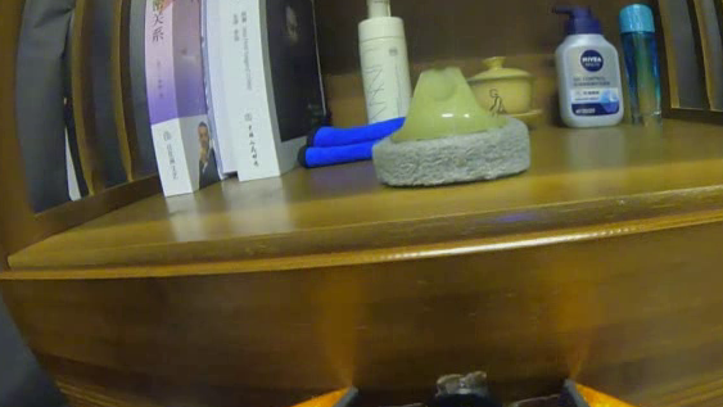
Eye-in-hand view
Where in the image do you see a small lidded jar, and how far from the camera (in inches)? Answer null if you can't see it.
(502, 87), 13.4 inches
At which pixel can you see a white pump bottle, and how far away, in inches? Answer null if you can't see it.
(383, 50), 13.9 inches
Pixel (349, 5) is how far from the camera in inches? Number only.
17.4
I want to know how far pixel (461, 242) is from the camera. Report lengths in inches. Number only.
4.7
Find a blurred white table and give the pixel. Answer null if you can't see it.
null
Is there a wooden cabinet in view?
Yes.
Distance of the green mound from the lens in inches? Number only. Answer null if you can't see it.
6.7
